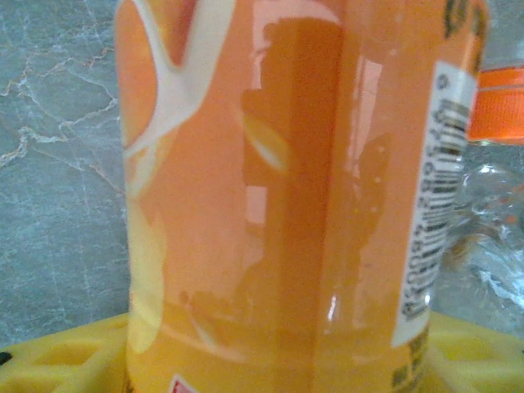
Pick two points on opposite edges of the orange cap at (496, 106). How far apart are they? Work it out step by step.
Actual span ~ 1.8 cm
Opposite edges: (496, 70), (496, 141)
Span in pixels = 141 - 70 = 71 px
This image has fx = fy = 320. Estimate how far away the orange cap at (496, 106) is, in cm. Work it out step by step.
Distance = focal length * actual span / span in pixels = 320 * 1.8 / 71 = 8.1 cm
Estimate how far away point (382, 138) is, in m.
0.050
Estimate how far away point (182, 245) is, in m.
0.054
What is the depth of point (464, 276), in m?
0.124
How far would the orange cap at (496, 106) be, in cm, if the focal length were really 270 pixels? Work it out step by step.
Distance = focal length * actual span / span in pixels = 270 * 1.8 / 71 = 6.8 cm
